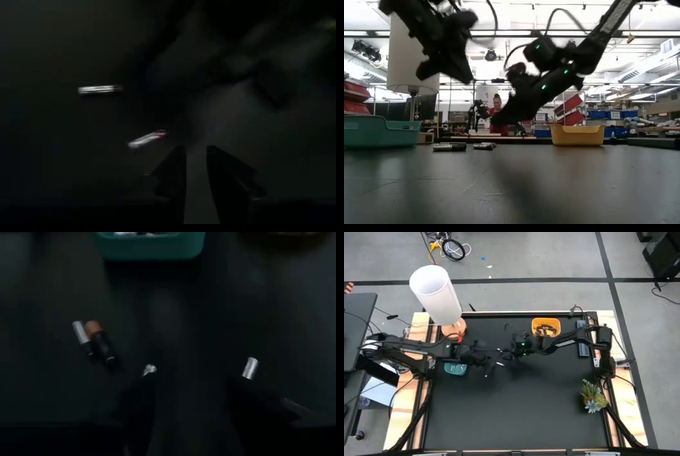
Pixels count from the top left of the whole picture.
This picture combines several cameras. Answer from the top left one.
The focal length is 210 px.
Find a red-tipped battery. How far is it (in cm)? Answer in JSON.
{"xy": [146, 139], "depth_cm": 23.2}
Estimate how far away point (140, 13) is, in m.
0.286
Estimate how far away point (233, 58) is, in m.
0.176
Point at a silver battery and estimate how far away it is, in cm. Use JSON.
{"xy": [100, 90], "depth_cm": 23.9}
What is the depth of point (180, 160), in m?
0.086
